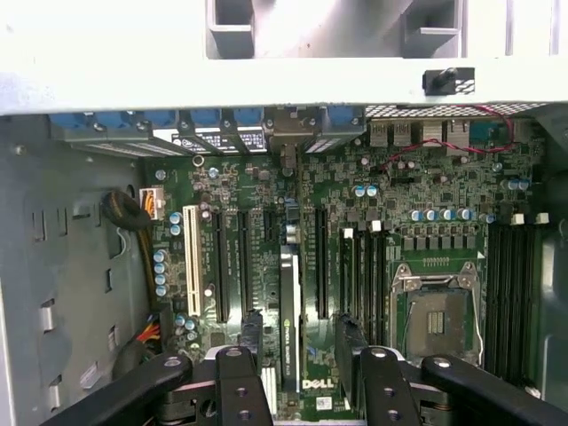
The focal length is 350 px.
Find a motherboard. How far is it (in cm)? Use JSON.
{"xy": [371, 231], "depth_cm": 26.9}
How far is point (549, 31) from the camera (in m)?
0.293
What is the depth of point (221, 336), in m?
0.287
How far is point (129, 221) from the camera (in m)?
0.218
